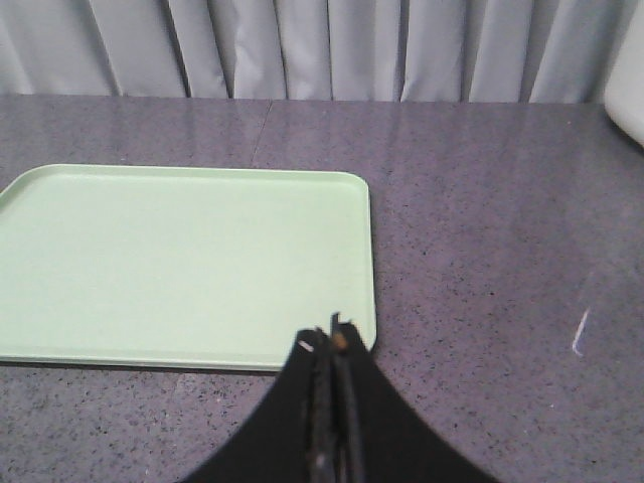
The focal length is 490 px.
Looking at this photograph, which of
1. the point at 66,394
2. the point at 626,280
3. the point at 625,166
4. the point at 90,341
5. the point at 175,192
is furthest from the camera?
the point at 625,166

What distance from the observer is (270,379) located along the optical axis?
34.2cm

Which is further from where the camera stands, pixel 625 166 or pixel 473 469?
pixel 625 166

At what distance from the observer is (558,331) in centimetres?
37.6

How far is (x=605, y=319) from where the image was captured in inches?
15.13

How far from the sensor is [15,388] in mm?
338

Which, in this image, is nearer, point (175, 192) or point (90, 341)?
point (90, 341)

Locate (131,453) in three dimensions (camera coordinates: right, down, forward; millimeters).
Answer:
(-113, 135, 302)

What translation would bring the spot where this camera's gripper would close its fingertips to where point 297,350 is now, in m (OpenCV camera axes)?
(-0.007, -0.008, -0.017)

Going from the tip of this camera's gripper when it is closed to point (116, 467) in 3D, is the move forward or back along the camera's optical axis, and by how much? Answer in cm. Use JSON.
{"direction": "forward", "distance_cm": 17.9}

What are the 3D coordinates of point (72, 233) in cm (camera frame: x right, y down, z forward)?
(-23.1, 0.4, 46.9)

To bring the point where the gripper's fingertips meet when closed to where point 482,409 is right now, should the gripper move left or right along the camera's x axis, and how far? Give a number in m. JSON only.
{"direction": "right", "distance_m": 0.103}

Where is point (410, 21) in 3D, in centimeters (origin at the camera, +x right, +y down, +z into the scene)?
(12.0, -27.4, 65.7)

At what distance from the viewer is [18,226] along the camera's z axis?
47.9 centimetres

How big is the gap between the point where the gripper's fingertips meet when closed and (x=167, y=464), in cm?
22.9

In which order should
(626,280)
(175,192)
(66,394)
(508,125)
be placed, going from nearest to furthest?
(66,394)
(626,280)
(175,192)
(508,125)

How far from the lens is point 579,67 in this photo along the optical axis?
68.7cm

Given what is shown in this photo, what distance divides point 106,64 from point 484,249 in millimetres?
600

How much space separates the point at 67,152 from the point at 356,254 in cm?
39.2

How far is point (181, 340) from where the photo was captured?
1.204ft

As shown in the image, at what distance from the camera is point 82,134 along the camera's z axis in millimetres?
647

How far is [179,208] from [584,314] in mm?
376

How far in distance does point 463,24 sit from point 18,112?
0.623 metres

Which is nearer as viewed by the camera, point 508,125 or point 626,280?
point 626,280

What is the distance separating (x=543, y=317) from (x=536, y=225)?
0.410ft

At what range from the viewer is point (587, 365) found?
1.148ft

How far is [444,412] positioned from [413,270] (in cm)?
13.7
